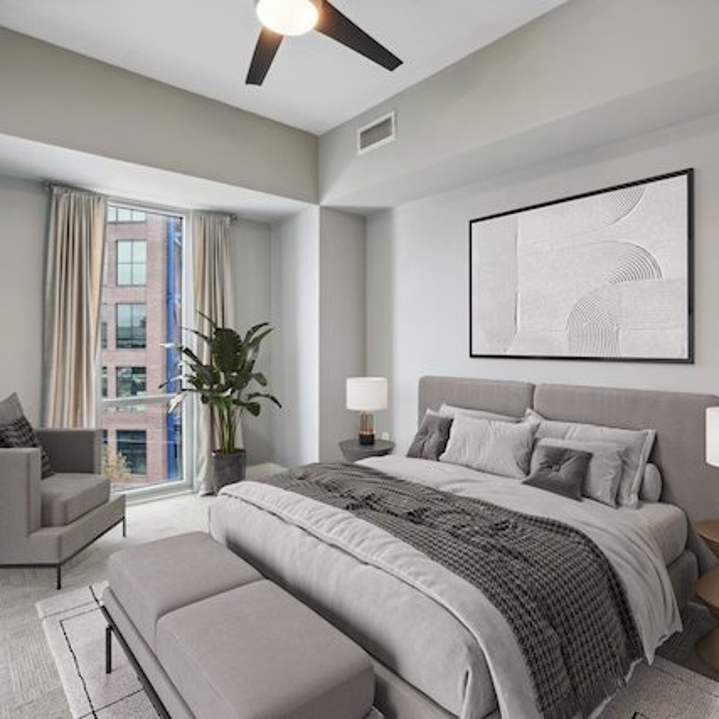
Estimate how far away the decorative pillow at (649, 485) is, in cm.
285.5
